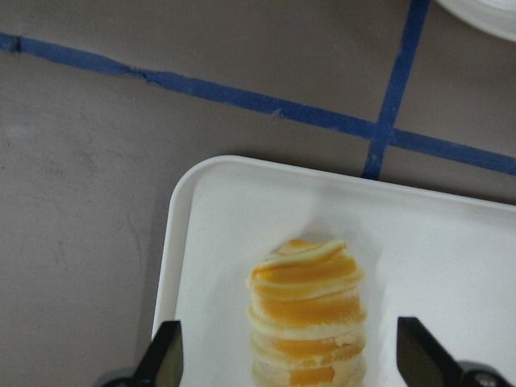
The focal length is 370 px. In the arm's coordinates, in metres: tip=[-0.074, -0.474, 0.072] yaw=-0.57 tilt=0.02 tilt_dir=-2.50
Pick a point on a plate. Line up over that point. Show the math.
Plate: at (436, 253)
Where the gripper would land: (282, 293)
Offset right in the picture ≈ 0.095 m
Offset up in the picture ≈ 0.009 m
Picture right, in the arm's axes = (cos(yaw), sin(yaw)) = (cos(-0.57), sin(-0.57)) = (0.842, -0.540)
Picture up, in the arm's axes = (-sin(yaw), cos(yaw)) = (0.540, 0.842)
Move = offset right × picture right + offset up × picture up = 0.095 × (0.842, -0.540) + 0.009 × (0.540, 0.842) = (0.085, -0.044) m
New position = tip + move = (-0.074, -0.474) + (0.085, -0.044) = (0.011, -0.518) m
Length of the move = √(0.085² + (-0.044)²) = 0.096 m
Lined up before the move (within 0.02 m)? 0.096 ≥ 0.02, so no
